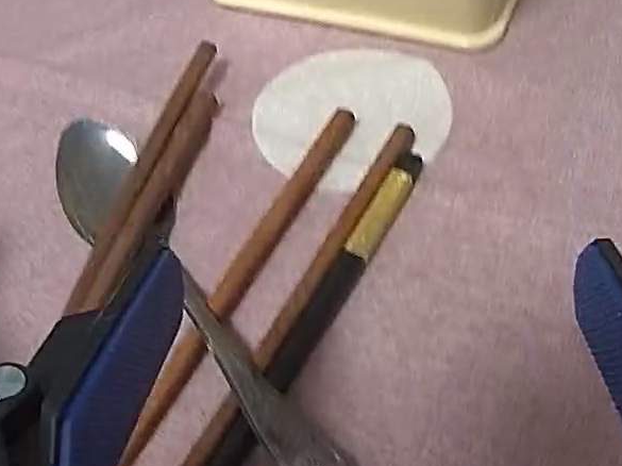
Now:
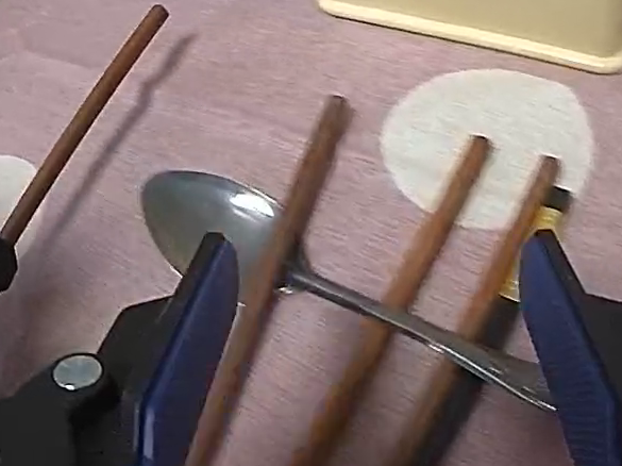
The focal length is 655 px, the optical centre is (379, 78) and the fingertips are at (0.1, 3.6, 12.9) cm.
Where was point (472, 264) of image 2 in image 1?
[323, 223]
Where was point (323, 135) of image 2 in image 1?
[193, 107]
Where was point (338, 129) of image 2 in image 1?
[213, 103]
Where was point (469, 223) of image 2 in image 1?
[325, 188]
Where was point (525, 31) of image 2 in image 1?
[393, 13]
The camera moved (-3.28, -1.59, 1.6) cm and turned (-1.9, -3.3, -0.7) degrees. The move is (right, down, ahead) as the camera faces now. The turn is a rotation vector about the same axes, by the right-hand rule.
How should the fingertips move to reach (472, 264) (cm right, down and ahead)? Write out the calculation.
In image 1: (323, 223)
Lens distortion: small
Without the rotation = (323, 223) rotated by (1.9, 3.3, 0.7) degrees = (359, 199)
Parallax in x = 359 − 472 = -113 px
Pixels from centre = 359 − 379 = -20 px
Depth = (focal length × move right − pixels from centre × move ahead) ÷ parallax = (655 × (-3.28) − (-20) × 1.6) ÷ (-113) = (-2148.4 − (-32)) ÷ (-113) = -2116.4 ÷ (-113) = 18.7 cm
Right of the camera ≈ 2.8 cm
Down from the camera ≈ 5.5 cm
From the fingertips = (right, down, depth) − fingertips = (2.8, 5.5, 18.7) − (0.1, 3.6, 12.9) = (2.7, 1.9, 5.8) cm
Between the fingers? no
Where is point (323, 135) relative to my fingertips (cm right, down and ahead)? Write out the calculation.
In image 1: (193, 107)
Lens distortion: small
Without the rotation = (193, 107) rotated by (1.9, 3.3, 0.7) degrees = (233, 83)
Parallax in x = 233 − 323 = -90 px
Pixels from centre = 233 − 379 = -146 px
Depth = (focal length × move right − pixels from centre × move ahead) ÷ parallax = (655 × (-3.28) − (-146) × 1.6) ÷ (-90) = (-2148.4 − (-233.6)) ÷ (-90) = -1914.8 ÷ (-90) = 21.3 cm
Right of the camera = (x − centre x) × depth ÷ focal length = (323 − 379) × 21.3 ÷ 655 = -1.8 cm
Down from the camera = (y − centre y) × depth ÷ focal length = (135 − 78) × 21.3 ÷ 655 = 1.9 cm
From the fingertips = (right, down, depth) − fingertips = (-1.8, 1.9, 21.3) − (0.1, 3.6, 12.9) = (-1.9, -1.7, 8.4) cm
Between the fingers? no
